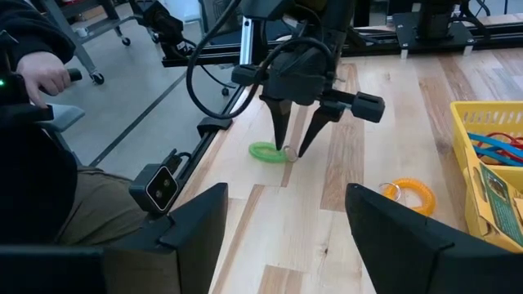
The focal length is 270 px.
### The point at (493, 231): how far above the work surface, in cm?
Its height is 7.3 cm.

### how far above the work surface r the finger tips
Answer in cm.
The drop is 16.8 cm.

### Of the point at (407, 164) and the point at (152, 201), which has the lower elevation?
The point at (407, 164) is lower.

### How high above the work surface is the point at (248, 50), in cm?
It's 5.0 cm up.

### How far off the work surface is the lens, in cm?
The camera is at 25.4 cm.

